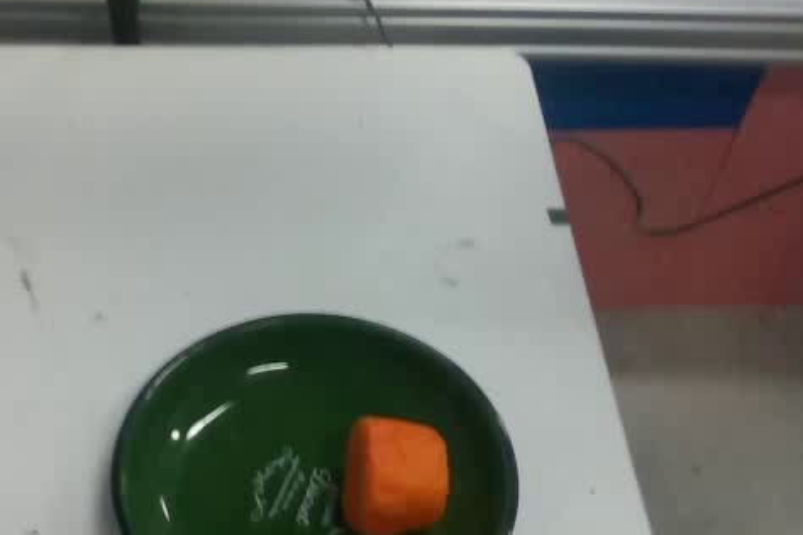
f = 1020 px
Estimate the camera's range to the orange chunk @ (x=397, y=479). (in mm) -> ~530mm
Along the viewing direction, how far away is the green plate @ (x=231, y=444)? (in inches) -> ~23.7in
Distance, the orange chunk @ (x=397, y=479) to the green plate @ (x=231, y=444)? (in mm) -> ~116mm
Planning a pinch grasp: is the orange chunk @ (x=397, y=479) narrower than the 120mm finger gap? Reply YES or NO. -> YES
